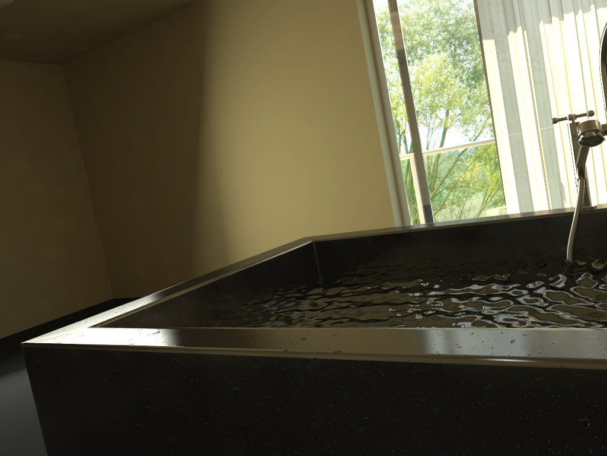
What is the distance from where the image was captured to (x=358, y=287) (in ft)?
4.80

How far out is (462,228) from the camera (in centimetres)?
152

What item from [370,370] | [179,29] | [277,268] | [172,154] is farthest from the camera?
[172,154]

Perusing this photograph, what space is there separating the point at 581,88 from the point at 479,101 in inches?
26.8

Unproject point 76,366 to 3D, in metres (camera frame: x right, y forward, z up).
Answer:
(-0.41, 0.95, -0.26)

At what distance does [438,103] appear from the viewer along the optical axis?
152 inches

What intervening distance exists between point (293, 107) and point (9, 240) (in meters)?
3.10

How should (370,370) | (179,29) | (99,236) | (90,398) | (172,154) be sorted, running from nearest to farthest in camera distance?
(370,370), (90,398), (179,29), (172,154), (99,236)

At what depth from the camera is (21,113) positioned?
5.36 meters

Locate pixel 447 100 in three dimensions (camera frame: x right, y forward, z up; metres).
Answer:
(1.05, 3.83, 0.87)

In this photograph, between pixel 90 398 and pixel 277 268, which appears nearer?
pixel 90 398

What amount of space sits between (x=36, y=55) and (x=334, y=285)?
5022mm

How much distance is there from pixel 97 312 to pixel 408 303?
189 inches

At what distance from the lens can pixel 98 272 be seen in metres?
5.89

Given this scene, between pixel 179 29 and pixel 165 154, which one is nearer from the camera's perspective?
pixel 179 29

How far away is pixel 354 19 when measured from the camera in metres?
3.92

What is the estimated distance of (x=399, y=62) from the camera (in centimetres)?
397

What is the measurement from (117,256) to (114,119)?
150 centimetres

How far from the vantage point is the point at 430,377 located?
0.58 metres

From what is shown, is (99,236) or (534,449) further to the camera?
(99,236)

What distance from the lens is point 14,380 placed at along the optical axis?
3.47m

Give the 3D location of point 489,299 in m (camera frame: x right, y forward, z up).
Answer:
(0.40, 1.13, -0.17)

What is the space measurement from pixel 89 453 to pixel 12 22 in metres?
4.44
